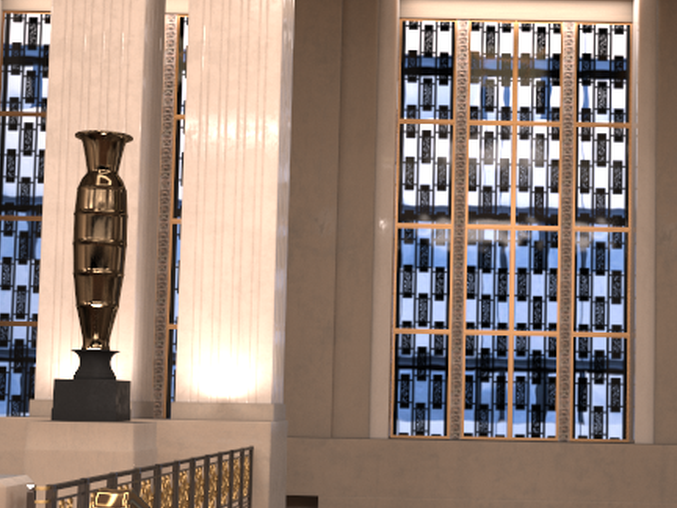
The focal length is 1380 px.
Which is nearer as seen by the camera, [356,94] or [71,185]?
[71,185]

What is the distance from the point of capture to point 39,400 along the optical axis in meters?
10.2

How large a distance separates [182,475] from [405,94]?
11.0 metres

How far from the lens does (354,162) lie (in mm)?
17040

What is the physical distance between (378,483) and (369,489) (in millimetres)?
133

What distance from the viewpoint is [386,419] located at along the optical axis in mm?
16714

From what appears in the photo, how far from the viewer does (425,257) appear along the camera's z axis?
688 inches

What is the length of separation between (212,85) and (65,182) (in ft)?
4.24

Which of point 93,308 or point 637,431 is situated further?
point 637,431

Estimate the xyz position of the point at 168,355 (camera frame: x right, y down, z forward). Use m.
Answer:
(-2.13, 1.28, 17.61)

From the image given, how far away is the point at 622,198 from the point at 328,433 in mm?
4760

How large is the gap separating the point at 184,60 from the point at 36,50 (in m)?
1.89

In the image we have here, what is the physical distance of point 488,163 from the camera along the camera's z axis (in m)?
17.5

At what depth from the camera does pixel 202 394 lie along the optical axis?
10.1 m

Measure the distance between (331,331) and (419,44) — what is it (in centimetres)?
392

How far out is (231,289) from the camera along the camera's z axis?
10170mm

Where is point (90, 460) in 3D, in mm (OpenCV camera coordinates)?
(-1499, 1254, 8497)

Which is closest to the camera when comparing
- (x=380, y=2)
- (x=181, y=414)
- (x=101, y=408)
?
(x=101, y=408)

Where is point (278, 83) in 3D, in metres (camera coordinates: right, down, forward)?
(-0.44, -1.25, 10.31)

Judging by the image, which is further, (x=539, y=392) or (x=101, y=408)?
(x=539, y=392)

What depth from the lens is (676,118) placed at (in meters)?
16.8

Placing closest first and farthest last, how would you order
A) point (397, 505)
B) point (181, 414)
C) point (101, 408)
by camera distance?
1. point (101, 408)
2. point (181, 414)
3. point (397, 505)

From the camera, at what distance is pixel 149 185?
10.7 m
